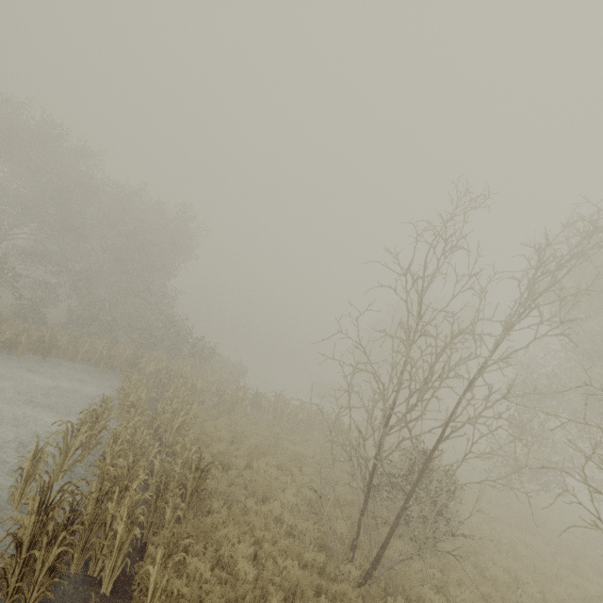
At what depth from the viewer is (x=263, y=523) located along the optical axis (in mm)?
7789

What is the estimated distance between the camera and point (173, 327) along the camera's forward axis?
2694cm

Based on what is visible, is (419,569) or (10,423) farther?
(10,423)

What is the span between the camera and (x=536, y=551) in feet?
39.9

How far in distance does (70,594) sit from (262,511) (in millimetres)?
4664

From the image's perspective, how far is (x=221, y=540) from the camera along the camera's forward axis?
7082 mm

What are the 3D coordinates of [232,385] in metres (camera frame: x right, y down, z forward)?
(-6.69, 8.14, 29.11)

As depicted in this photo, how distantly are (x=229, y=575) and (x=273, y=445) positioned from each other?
799cm

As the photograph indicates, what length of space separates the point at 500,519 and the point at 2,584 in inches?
721

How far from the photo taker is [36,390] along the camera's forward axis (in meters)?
13.3

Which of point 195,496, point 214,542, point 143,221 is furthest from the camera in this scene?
point 143,221

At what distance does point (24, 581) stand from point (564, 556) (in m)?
17.8

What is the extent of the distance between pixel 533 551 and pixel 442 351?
35.1 feet

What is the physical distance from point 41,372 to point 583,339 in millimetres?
28505

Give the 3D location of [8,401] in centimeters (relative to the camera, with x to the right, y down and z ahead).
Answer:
(-1115, 381, 1145)

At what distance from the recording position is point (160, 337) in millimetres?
27234

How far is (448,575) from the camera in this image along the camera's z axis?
8.39 metres

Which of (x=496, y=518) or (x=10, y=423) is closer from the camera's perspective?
(x=10, y=423)

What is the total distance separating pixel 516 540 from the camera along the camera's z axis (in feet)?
41.1

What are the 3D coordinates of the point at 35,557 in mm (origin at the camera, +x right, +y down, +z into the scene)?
(-4155, 3994, 4707)

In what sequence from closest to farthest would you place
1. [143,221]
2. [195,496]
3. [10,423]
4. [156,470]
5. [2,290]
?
[195,496] → [156,470] → [10,423] → [143,221] → [2,290]

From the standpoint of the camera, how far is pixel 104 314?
2648 cm

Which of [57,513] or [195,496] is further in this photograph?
[195,496]
